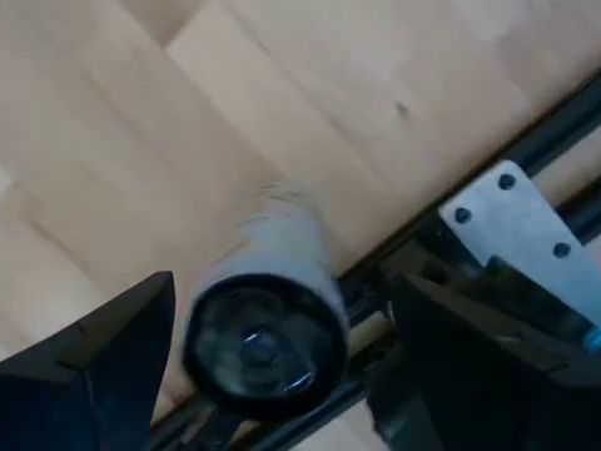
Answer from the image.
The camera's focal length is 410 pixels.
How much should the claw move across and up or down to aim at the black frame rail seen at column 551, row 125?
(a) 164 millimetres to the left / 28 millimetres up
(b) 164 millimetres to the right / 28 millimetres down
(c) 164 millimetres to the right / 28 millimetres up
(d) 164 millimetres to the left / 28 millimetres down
c
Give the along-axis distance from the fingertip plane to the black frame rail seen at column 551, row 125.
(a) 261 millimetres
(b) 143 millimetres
b
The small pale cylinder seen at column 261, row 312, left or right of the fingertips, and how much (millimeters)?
7 millimetres to the left
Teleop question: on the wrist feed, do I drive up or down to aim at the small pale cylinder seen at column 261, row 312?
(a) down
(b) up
a
